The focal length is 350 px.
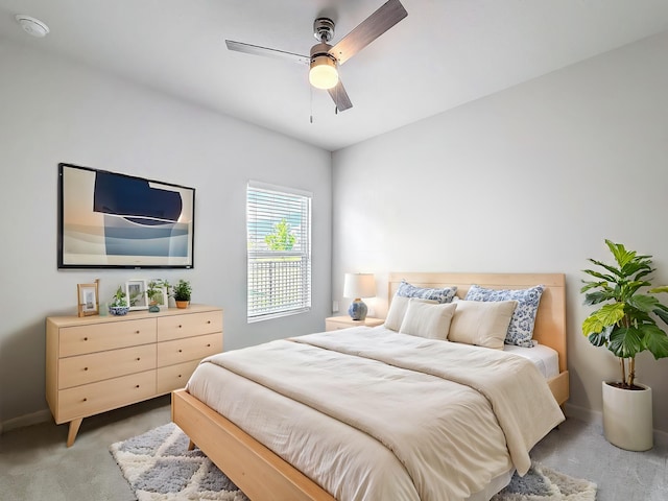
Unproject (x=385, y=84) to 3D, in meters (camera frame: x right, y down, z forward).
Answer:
(0.45, -1.46, 3.08)

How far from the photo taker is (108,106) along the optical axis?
9.61 ft

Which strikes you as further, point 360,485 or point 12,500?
point 12,500

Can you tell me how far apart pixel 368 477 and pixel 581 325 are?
2.35m

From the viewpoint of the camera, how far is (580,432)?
2516 mm

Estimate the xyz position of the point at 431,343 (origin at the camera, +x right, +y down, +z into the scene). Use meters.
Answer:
(0.70, 0.67, 2.52)

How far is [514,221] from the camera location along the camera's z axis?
3.14 m

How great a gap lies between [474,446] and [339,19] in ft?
8.21

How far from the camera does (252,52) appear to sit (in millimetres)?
2141

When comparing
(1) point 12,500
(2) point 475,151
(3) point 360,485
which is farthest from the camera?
(2) point 475,151

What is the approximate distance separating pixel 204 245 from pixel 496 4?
3059 millimetres

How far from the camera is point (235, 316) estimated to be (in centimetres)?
377

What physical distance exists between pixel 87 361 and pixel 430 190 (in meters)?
3.35

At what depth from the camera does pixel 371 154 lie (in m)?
4.38

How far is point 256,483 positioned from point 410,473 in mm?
720

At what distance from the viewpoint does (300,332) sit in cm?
446

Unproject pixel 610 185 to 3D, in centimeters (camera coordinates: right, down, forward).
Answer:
(207, -49, 264)

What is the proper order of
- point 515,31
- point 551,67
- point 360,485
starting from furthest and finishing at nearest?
point 551,67, point 515,31, point 360,485

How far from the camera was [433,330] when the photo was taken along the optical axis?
9.36ft

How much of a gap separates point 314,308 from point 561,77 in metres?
3.50

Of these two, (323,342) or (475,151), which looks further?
(475,151)

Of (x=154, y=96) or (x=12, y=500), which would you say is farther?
(x=154, y=96)

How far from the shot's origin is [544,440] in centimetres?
240
